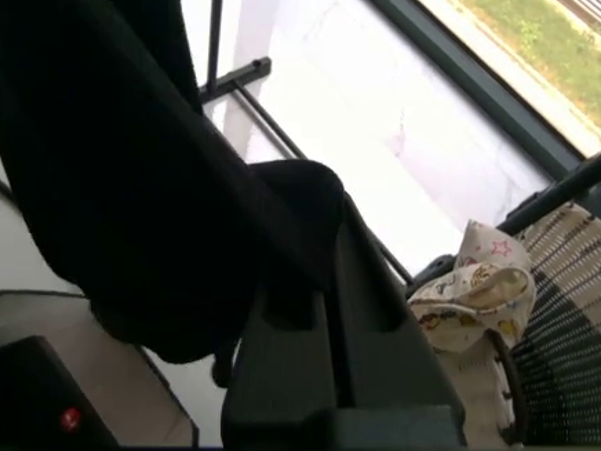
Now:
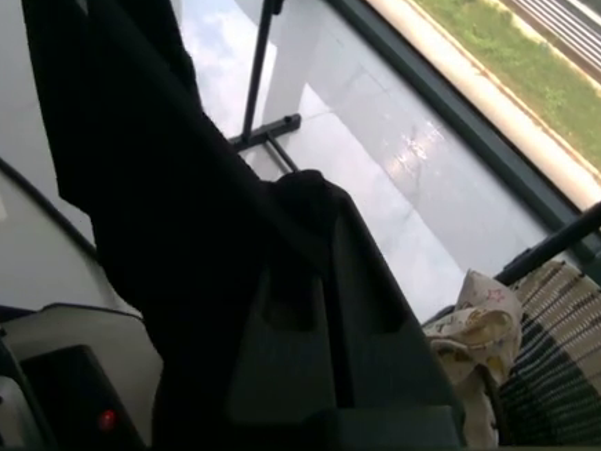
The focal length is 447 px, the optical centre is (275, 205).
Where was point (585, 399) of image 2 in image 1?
[591, 347]
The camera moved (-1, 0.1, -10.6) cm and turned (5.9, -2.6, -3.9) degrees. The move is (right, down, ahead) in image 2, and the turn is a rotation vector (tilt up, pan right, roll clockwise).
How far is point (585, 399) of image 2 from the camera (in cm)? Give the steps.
Match in image 1: (591, 347)
Lens distortion: too large to triangulate
Depth by eye ~ 82.4 cm
